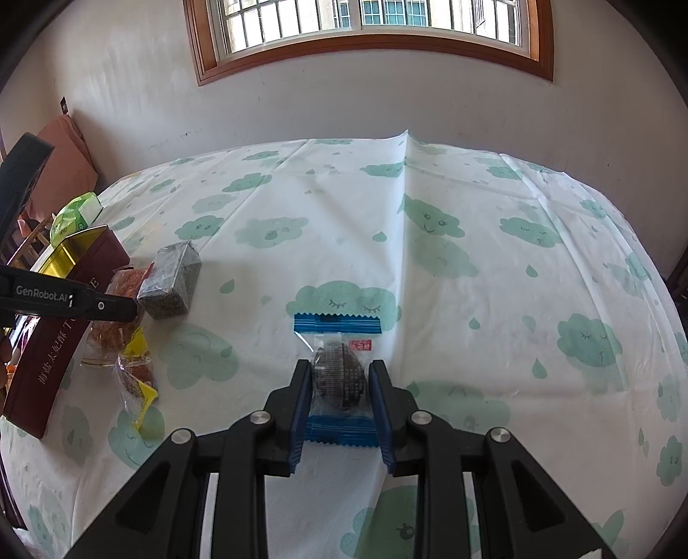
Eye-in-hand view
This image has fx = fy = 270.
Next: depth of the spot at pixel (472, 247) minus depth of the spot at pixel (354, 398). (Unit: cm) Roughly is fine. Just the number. 8
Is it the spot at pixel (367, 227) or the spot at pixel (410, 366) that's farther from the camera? spot at pixel (367, 227)
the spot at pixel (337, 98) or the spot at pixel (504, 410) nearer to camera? spot at pixel (504, 410)
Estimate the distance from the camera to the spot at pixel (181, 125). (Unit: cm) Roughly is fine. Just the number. 103
